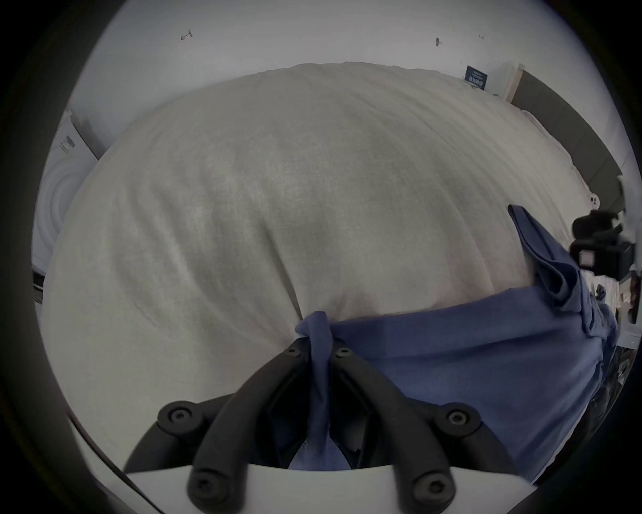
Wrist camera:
what is distance of pixel 340,162 to the camera
Give it in cm. Digits only.

14.5

farther from camera: pixel 377,131 or pixel 190,381?

pixel 377,131

Distance of pixel 155,256 from the lens in cm? Digits only.

11.4

